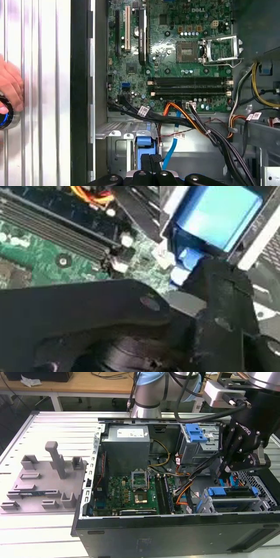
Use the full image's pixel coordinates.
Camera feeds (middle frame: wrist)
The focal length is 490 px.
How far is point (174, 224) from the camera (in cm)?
20.4
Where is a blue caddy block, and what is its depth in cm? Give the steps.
Position in the image: (214, 213)
Edges: (190, 190), (244, 228)
Apparent size = sqrt((244 - 190)^2 + (228 - 190)^2) = 66 px
Physical size ≈ 2.7 cm
Distance = focal length * physical size / apparent size = 490 * 2.7 / 66 = 20.0 cm
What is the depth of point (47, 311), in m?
0.091
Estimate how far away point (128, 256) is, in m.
0.335
